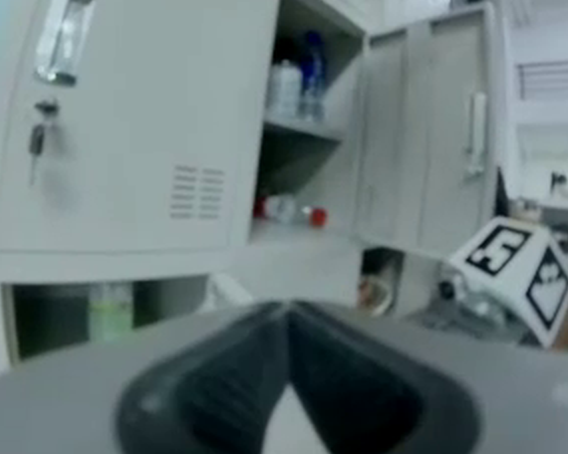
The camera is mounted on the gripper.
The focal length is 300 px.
Depth of the spot at pixel [521, 152] from the viewer?
Roughly 486.7 cm from the viewpoint.
As seen in the photo, which lies farther from the camera: the spot at pixel [525, 138] or the spot at pixel [44, 275]?
Farther: the spot at pixel [525, 138]
Between the spot at pixel [407, 56] and the lockers near [164, 72], how far is it?
approx 42.0 cm
Depth estimate for the lockers near [164, 72], please.
That's 28.4 cm.
Work out which of the spot at pixel [42, 263] and the spot at pixel [557, 130] is closer to the camera.
The spot at pixel [42, 263] is in front.
What depth does the camera see the spot at pixel [407, 56] at?
The depth is 45.5 cm.
